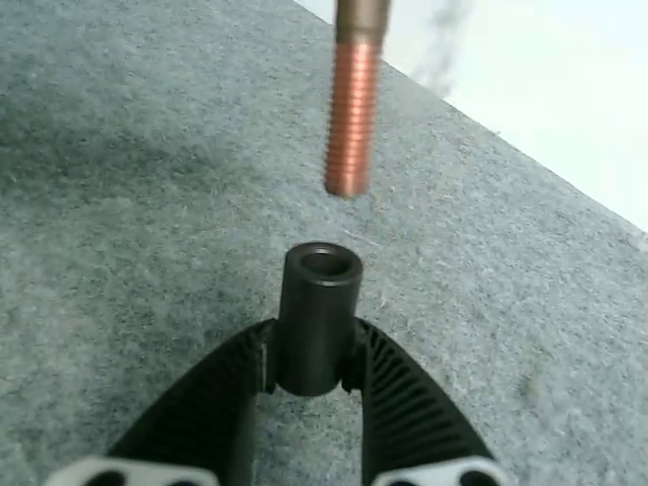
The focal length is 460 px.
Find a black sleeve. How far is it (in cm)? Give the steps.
Location: (319, 315)
Endpoints: (308, 396), (325, 242)
Apparent size = √((325 - 308)² + (396 - 242)²) = 155 px
Real size ≈ 4.2 cm
Distance = focal length × real size / apparent size = 460 × 4.2 / 155 = 12.5 cm
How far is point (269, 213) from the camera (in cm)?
27.5
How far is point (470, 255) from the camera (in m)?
0.304
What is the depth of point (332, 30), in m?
0.512
